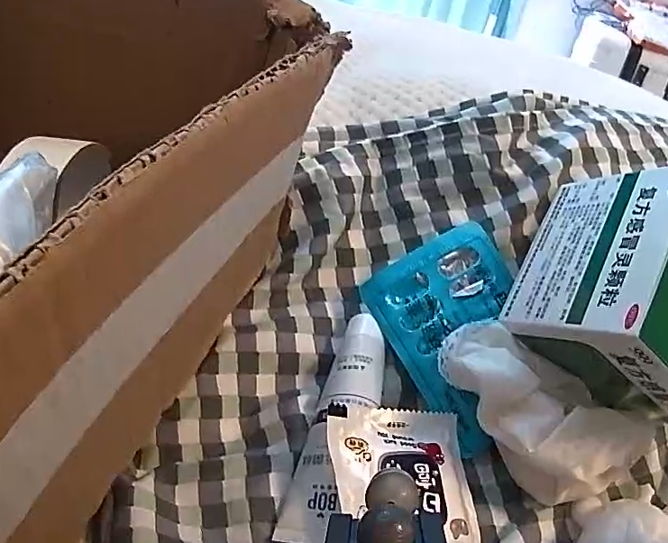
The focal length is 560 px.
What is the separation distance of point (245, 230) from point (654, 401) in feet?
0.56

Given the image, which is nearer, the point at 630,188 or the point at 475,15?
the point at 630,188

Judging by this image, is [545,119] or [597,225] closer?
[597,225]

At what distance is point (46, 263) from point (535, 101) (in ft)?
0.94

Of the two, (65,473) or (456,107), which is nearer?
(65,473)

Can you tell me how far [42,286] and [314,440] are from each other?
142 millimetres

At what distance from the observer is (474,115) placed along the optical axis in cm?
29.6

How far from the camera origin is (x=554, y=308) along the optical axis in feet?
0.66

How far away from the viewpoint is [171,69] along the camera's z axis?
0.23 meters

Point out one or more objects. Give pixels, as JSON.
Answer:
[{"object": "bead bracelet", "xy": [387, 538]}]

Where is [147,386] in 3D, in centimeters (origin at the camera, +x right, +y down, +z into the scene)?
(-5.7, 3.3, 15.9)

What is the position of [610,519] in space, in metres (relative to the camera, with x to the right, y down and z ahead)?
(0.105, 0.091, 0.176)

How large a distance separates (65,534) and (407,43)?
0.43 meters

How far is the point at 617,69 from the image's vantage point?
4.701ft

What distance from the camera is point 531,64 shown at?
0.47 meters

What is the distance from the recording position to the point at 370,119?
12.61 inches

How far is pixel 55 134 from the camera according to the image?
273 mm

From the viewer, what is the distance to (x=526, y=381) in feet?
0.68
